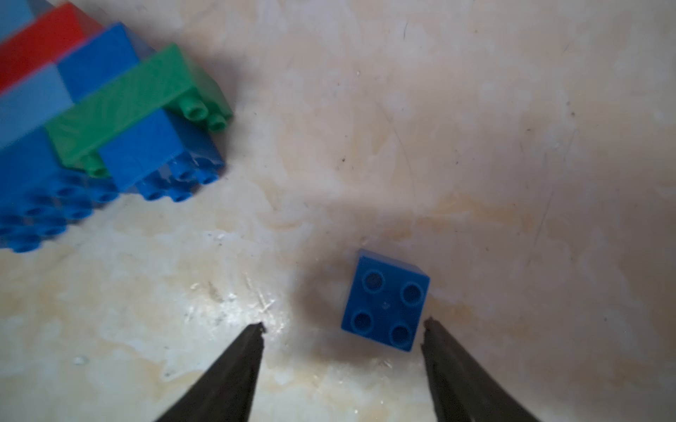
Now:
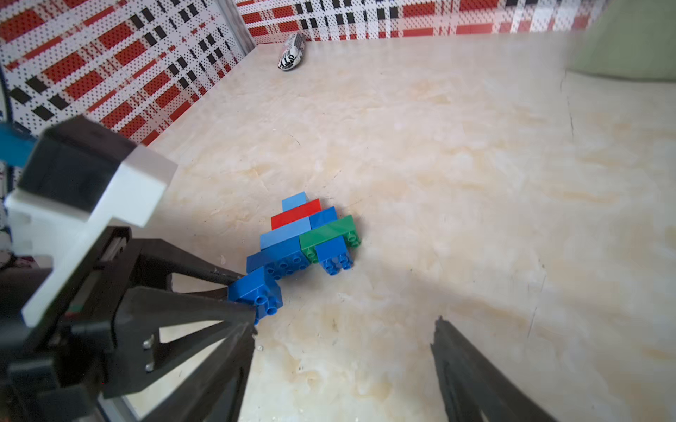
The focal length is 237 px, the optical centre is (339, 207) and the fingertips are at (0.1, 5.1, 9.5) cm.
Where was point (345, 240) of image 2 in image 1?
[179, 120]
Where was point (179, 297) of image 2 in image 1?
out of view
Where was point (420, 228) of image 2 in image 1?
[355, 63]
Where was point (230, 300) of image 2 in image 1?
out of view
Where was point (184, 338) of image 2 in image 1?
out of view
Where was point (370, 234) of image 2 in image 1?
[252, 92]
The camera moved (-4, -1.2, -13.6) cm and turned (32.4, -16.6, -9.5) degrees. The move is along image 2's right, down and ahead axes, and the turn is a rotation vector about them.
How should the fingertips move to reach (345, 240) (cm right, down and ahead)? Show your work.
Match in image 1: (179, 120)
Lens distortion: small
Without the rotation = (179, 120) rotated by (-32.4, 16.6, 9.5) degrees = (274, 245)
Shift in x = 274 - 345 = -71 px
Pixels from centre = 274 - 339 = -65 px
Depth = (focal length * move right - pixels from centre * move ahead) / shift = (237 * (-4) - (-65) * (-13.6)) / (-71) = (-948 - 884) / (-71) = -1832 / (-71) = 25.8 cm
Right of the camera: about 0.6 cm
Down from the camera: about 3.3 cm
Offset = (right, down, depth) - fingertips = (0.6, 3.3, 25.8) - (0.1, 5.1, 9.5) = (0.5, -1.8, 16.3) cm
Between the fingers? no
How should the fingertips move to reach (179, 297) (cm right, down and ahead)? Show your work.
Match in image 1: out of view, so can't triangulate
Estimated depth: about 14.8 cm
Right of the camera: about -10.1 cm
Down from the camera: about 5.3 cm
Offset = (right, down, depth) - fingertips = (-10.1, 5.3, 14.8) - (0.1, 5.1, 9.5) = (-10.2, 0.2, 5.3) cm
Between the fingers? no
